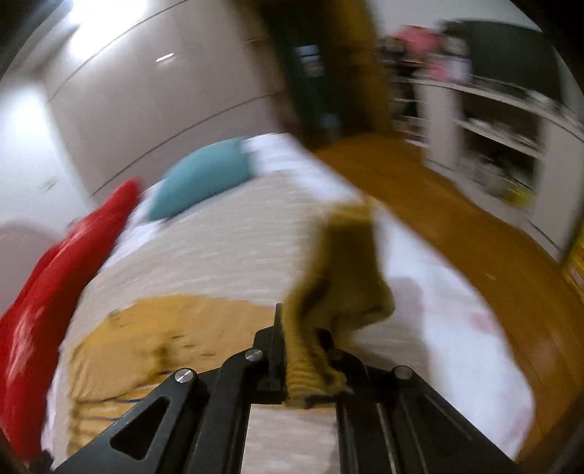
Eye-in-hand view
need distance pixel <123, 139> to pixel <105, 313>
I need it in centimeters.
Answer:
roughly 200.8cm
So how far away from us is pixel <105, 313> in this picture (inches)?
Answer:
roughly 17.8in
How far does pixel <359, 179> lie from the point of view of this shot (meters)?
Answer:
roughly 1.649m
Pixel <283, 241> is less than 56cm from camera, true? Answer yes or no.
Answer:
yes
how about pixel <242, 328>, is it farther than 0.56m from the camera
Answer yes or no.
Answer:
no
